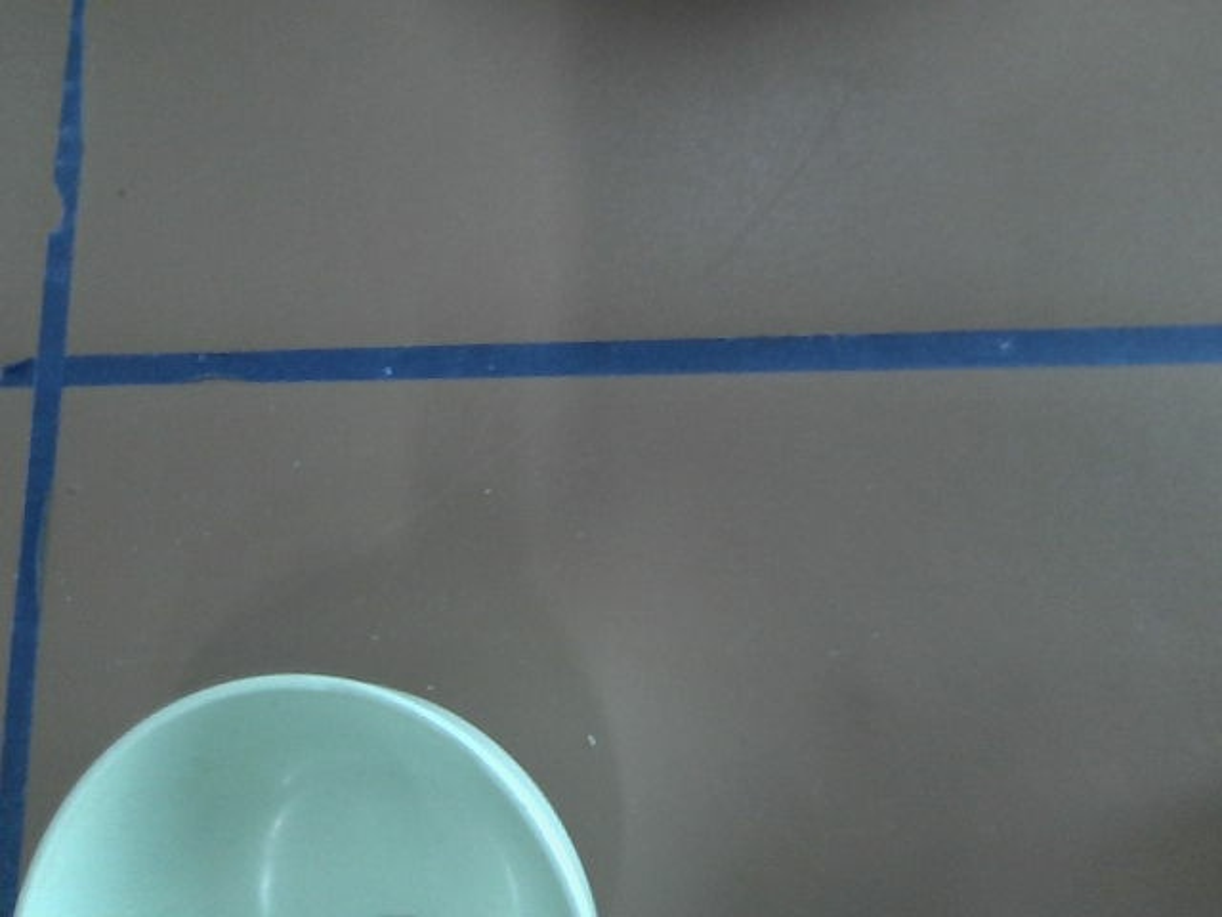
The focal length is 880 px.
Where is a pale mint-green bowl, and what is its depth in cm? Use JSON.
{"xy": [273, 793], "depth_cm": 23.1}
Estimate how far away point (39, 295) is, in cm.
27.7
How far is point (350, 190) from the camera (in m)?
0.26
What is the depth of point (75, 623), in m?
0.26
